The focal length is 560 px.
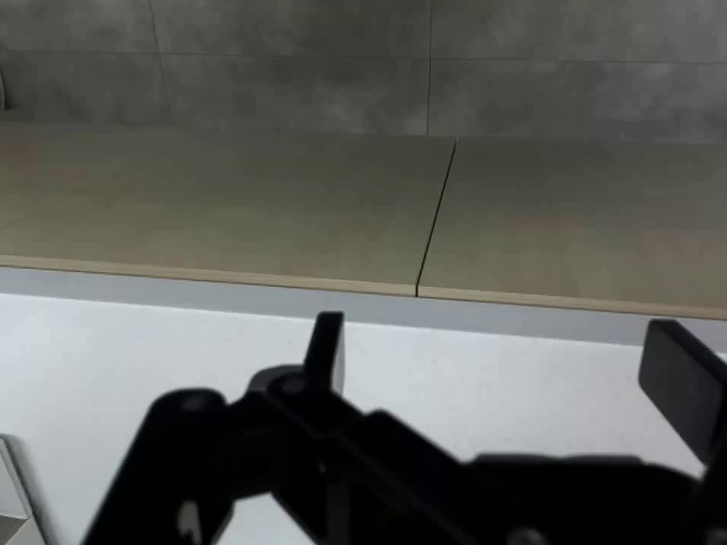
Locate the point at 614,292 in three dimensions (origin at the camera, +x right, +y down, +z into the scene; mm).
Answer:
(216, 17, 468)

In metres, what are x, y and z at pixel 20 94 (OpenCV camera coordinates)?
(-0.849, -0.441, 1.429)

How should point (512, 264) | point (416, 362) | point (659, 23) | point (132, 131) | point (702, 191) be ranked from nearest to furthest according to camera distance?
point (416, 362), point (512, 264), point (702, 191), point (659, 23), point (132, 131)

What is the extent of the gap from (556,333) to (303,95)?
1.00 meters

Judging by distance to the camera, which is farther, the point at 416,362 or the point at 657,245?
the point at 657,245

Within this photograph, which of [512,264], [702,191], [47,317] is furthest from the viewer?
[702,191]

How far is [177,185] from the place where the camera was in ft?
2.62

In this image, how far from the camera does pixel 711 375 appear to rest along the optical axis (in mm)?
123

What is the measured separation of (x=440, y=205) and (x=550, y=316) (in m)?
0.30

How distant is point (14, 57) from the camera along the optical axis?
1388mm

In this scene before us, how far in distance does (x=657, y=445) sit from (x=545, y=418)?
8.9cm

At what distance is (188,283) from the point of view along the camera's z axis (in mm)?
493

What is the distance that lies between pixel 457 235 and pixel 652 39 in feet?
2.52

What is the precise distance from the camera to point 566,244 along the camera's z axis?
571 millimetres

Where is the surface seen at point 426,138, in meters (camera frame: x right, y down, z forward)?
(0.126, -0.265, 1.096)

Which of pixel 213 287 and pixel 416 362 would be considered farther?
pixel 213 287

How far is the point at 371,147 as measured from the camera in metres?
1.02

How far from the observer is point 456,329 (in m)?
0.42

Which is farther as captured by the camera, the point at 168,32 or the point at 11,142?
the point at 168,32

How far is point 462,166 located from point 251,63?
626 millimetres

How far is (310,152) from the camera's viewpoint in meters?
0.99

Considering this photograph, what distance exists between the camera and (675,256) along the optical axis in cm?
53.8

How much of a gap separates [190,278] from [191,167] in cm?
41.2
